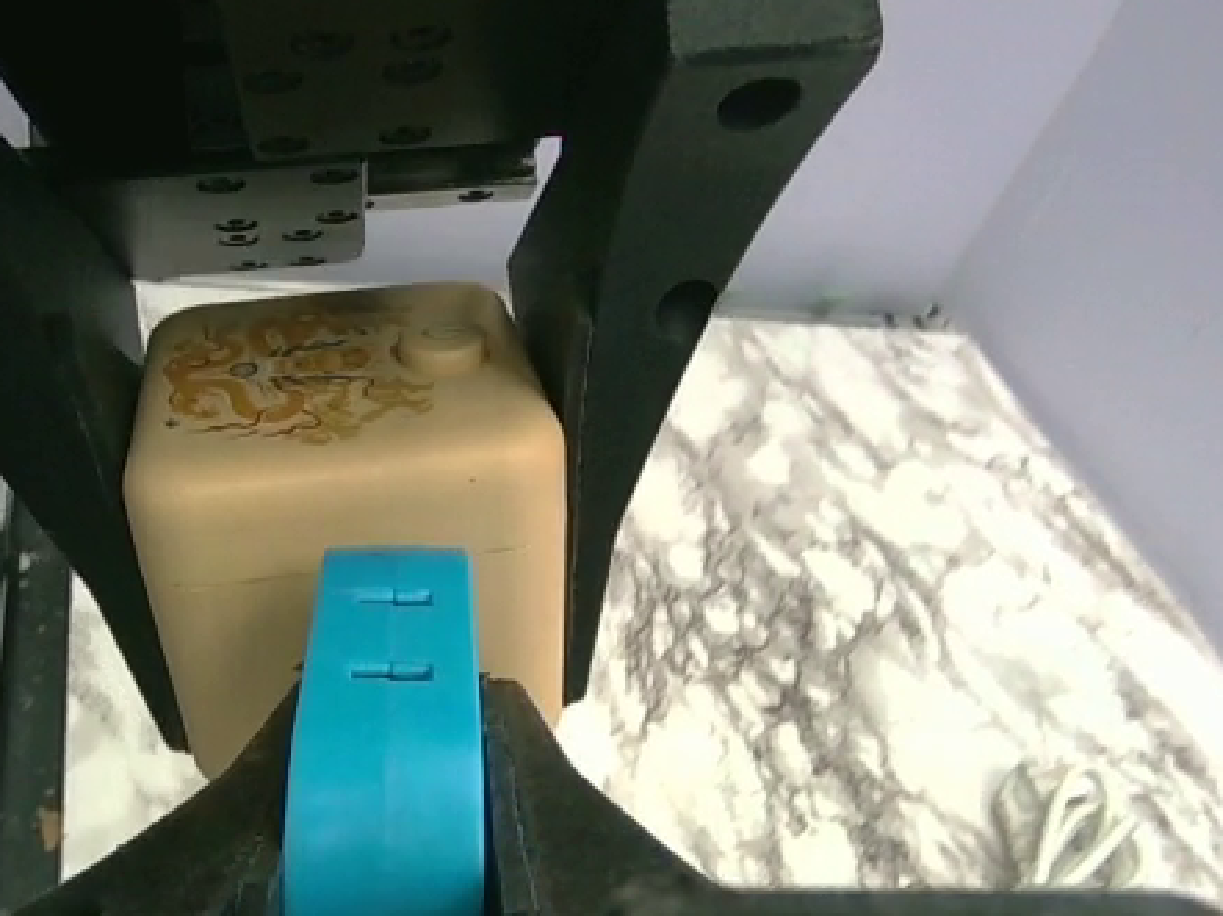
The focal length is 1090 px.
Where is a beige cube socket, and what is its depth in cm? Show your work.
Location: (311, 424)
Endpoints: (139, 550), (563, 487)
Apparent size = sqrt((563 - 139)^2 + (550 - 487)^2) = 429 px
Physical size: about 5.4 cm
Distance = focal length * physical size / apparent size = 1090 * 5.4 / 429 = 13.7 cm
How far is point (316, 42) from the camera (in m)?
0.109
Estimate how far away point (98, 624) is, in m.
0.541
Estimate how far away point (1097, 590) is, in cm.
72.6
